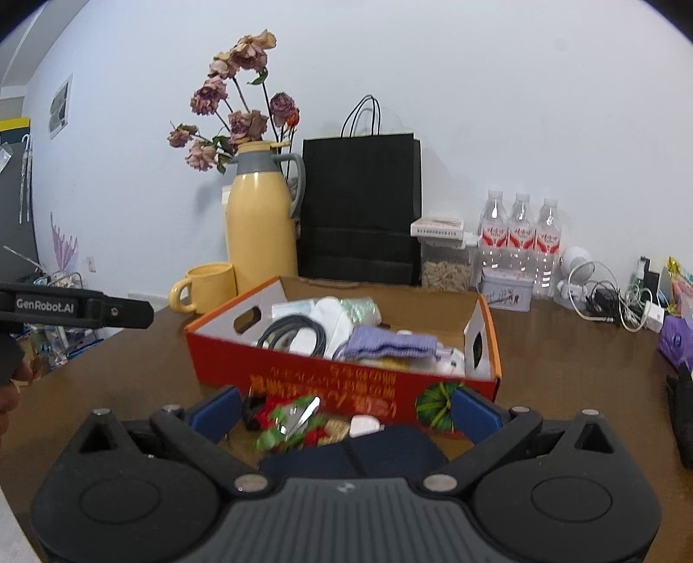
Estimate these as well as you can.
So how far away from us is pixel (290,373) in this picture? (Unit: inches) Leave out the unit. 11.7
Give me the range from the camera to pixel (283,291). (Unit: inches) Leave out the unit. 20.7
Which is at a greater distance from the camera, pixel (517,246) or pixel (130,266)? pixel (130,266)
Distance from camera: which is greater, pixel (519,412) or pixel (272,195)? pixel (272,195)
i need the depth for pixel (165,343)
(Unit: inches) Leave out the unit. 17.8
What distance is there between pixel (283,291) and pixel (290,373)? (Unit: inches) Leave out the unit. 10.0
